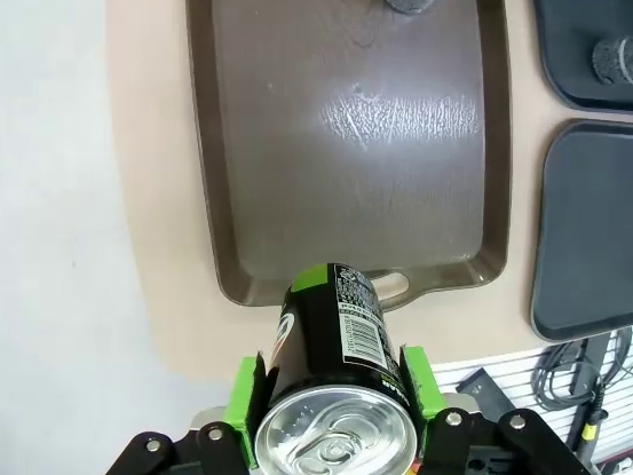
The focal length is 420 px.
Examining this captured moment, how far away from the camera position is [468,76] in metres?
0.360

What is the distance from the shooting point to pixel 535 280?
16.73 inches

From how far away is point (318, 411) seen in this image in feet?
0.360

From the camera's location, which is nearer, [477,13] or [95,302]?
[477,13]

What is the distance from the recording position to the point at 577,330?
453mm

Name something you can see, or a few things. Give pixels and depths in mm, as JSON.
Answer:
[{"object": "black held can", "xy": [331, 318], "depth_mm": 144}, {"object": "brown tray", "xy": [290, 199], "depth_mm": 391}]

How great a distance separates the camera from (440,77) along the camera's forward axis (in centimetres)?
36.0

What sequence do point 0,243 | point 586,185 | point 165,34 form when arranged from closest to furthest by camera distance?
point 165,34 → point 586,185 → point 0,243

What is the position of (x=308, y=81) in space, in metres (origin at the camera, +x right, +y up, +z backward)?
(-0.007, 0.141, -0.358)

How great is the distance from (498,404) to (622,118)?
52.7 cm

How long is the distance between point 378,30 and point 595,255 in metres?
0.360

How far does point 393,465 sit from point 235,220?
0.315 m

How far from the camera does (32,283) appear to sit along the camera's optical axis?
48.8cm

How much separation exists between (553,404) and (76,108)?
0.898m

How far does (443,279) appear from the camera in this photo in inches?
16.14

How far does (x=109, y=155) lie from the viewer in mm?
380

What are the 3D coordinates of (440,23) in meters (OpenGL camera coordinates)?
(0.116, 0.202, -0.344)

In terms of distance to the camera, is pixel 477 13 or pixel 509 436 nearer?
pixel 509 436
